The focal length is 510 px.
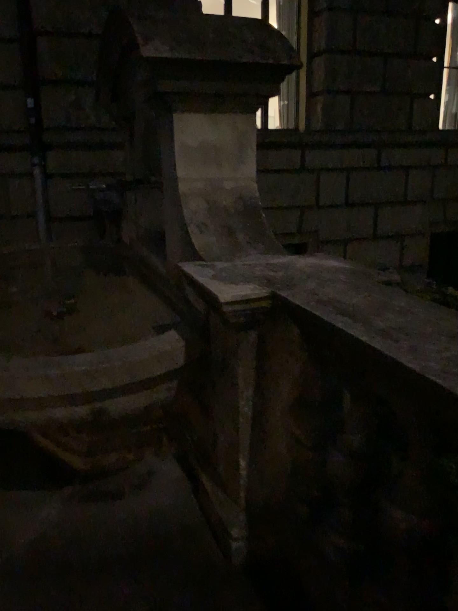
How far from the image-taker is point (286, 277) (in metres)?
1.71

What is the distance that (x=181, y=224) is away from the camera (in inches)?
97.3

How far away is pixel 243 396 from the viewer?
178cm

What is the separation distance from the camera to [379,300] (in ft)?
4.64

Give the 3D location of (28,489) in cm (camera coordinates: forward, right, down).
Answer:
(236, -92, 88)

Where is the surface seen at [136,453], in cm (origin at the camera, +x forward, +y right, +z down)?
(255, -46, 77)

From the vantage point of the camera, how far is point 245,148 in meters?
2.43

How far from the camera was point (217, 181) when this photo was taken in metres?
2.40

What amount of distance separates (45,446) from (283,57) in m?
2.20

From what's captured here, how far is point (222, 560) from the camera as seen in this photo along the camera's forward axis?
75.7 inches

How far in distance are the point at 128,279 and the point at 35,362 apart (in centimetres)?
236

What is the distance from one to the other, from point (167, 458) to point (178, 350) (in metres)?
0.90

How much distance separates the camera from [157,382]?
1.87 metres

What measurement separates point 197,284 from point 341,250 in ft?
2.28

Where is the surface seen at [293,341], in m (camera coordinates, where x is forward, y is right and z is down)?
(1.73, 0.22, 0.14)

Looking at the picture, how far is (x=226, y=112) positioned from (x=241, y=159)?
0.22 meters

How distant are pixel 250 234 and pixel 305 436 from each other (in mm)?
943

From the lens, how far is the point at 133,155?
3.51 m
